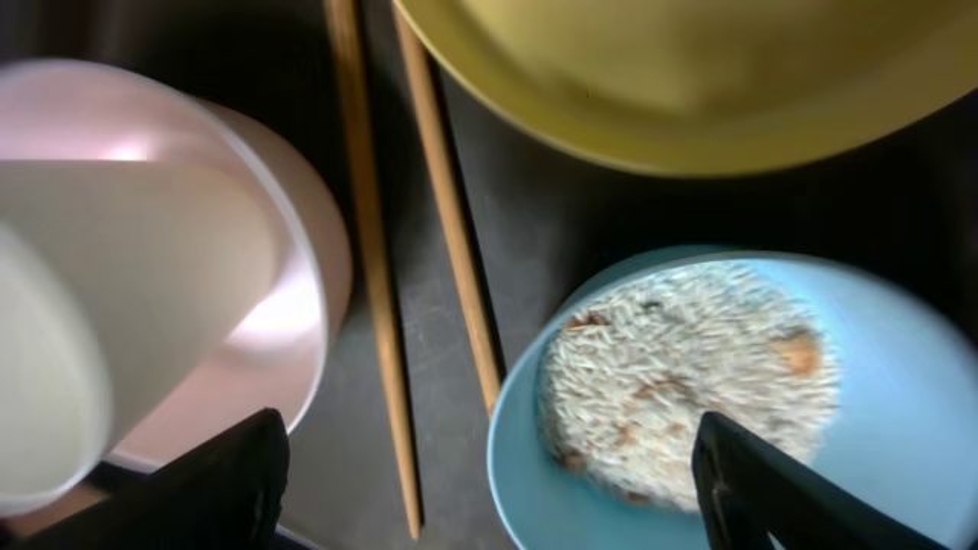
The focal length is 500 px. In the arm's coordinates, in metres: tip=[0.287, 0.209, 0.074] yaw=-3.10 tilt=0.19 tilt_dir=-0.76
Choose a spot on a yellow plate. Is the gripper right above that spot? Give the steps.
Yellow plate: at (650, 127)
Going straight down, the gripper lands at: (516, 303)
Offset right in the image ~ 0.039 m
Offset up in the image ~ 0.059 m
Image right, in the arm's axes = (cos(yaw), sin(yaw)) = (cos(-3.10), sin(-3.10)) = (-0.999, -0.042)
Image up, in the arm's axes = (-sin(yaw), cos(yaw)) = (0.042, -0.999)
Move = offset right * image right + offset up * image up = 0.039 * (-0.999, -0.042) + 0.059 * (0.042, -0.999) = (-0.036, -0.061) m
Target = tip + move = (0.287, 0.209) + (-0.036, -0.061) = (0.251, 0.148) m
Length of the move = sqrt((-0.036)**2 + (-0.061)**2) = 0.071 m
Lined up (within 0.02 m)? 0.071 >= 0.02, so no
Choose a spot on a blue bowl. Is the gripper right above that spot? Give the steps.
Blue bowl: at (897, 456)
Going straight down, the gripper lands at: (516, 303)
Offset right in the image ~ 0.118 m
Offset up in the image ~ -0.034 m
Image right, in the arm's axes = (cos(yaw), sin(yaw)) = (cos(-3.10), sin(-3.10)) = (-0.999, -0.042)
Image up, in the arm's axes = (-sin(yaw), cos(yaw)) = (0.042, -0.999)
Move = offset right * image right + offset up * image up = 0.118 * (-0.999, -0.042) + (-0.034) * (0.042, -0.999) = (-0.119, 0.029) m
Target = tip + move = (0.287, 0.209) + (-0.119, 0.029) = (0.168, 0.238) m
Length of the move = sqrt((-0.119)**2 + 0.029**2) = 0.122 m
Lined up (within 0.02 m)? 0.122 >= 0.02, so no
